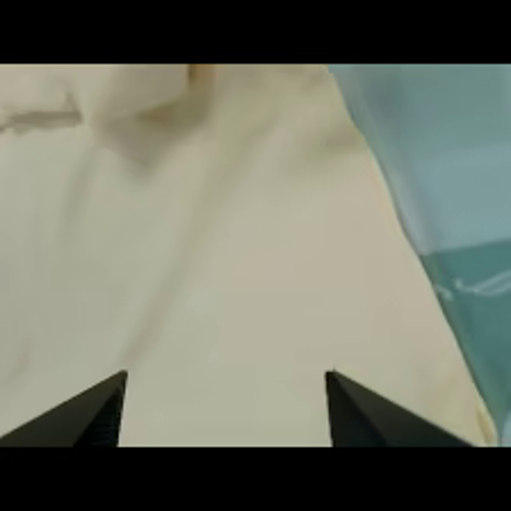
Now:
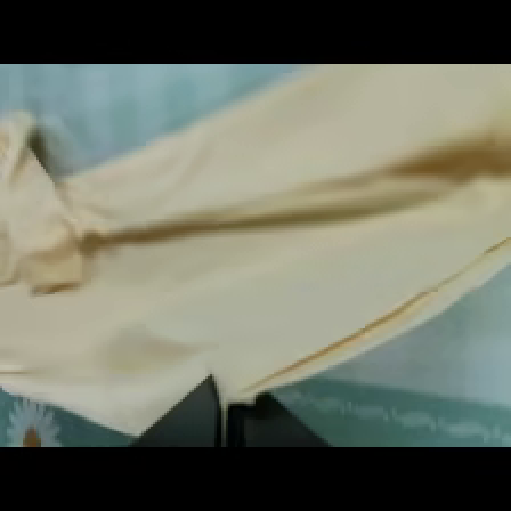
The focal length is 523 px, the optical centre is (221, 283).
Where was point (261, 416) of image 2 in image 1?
on the gripper
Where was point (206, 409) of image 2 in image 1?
on the gripper
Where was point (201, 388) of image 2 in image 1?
on the gripper
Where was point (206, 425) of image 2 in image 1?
on the gripper
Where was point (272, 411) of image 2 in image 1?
on the gripper
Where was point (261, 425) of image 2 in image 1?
on the gripper
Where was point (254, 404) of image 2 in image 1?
on the gripper
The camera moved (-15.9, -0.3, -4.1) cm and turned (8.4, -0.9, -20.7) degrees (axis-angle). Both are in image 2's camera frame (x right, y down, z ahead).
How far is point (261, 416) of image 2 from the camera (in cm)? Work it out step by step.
Match in image 1: it moves with the camera, so can't triangulate
Estimated depth ≈ 15.1 cm
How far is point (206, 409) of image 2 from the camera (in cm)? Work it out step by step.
Match in image 1: it moves with the camera, so can't triangulate
Estimated depth ≈ 15.6 cm
